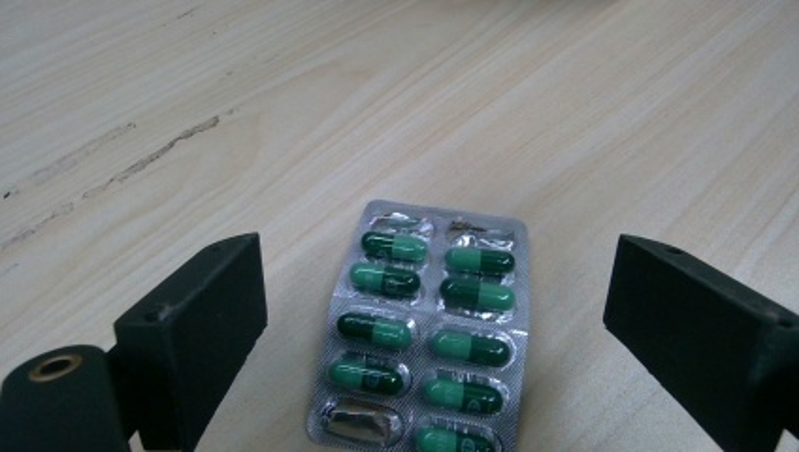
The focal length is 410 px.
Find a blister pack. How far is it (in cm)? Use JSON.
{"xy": [417, 390], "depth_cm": 11.6}
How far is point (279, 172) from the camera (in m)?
0.163
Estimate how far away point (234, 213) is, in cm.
15.5
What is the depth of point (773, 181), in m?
0.147
